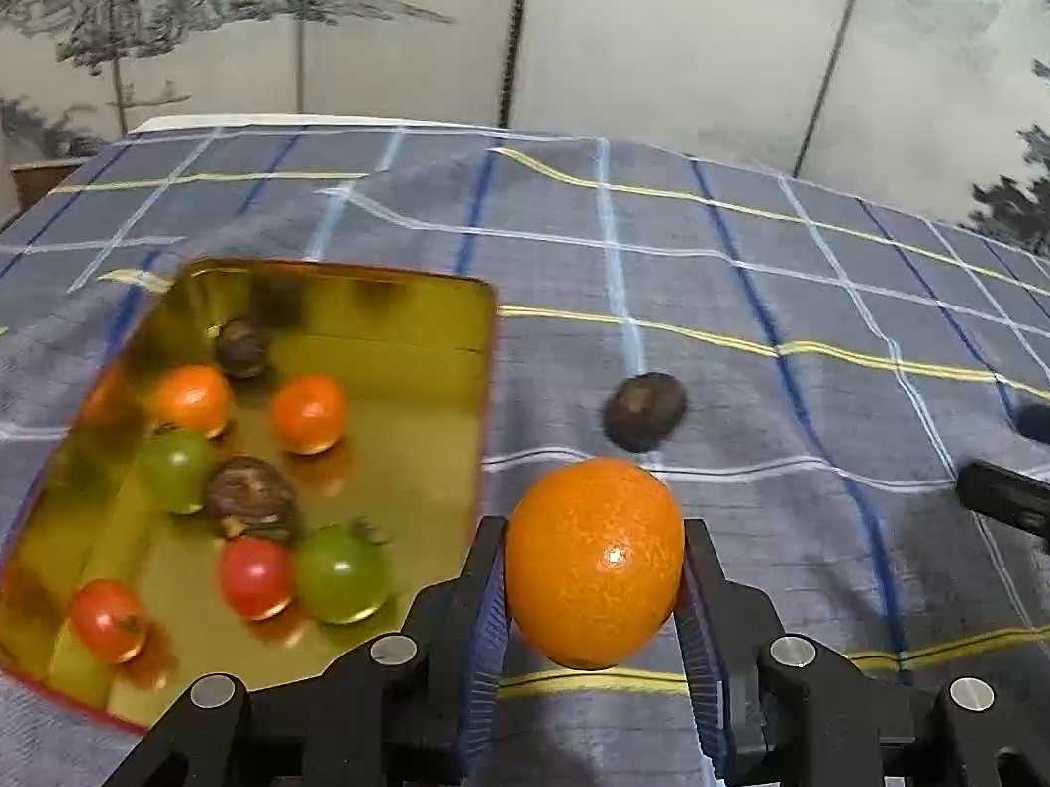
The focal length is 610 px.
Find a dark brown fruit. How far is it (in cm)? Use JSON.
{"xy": [643, 405], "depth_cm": 29.0}
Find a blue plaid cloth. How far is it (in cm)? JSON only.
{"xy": [835, 318], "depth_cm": 42.8}
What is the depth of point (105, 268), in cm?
33.1
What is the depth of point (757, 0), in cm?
76.0
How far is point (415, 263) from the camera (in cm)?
38.5
